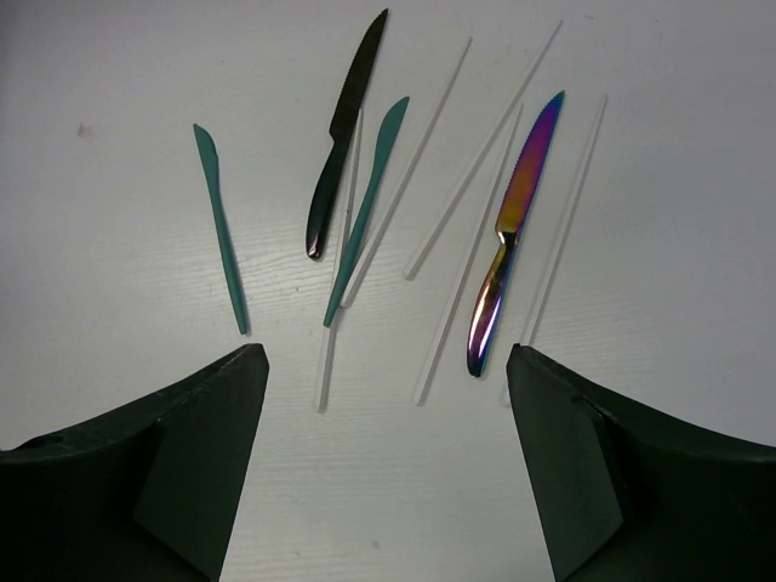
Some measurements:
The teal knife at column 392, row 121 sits 10 in from the gripper's fingertips.
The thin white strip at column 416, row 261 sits 8 in from the gripper's fingertips.
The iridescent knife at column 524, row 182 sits 9 in from the gripper's fingertips.
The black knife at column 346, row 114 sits 11 in from the gripper's fingertips.
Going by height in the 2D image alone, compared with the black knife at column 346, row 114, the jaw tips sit lower.
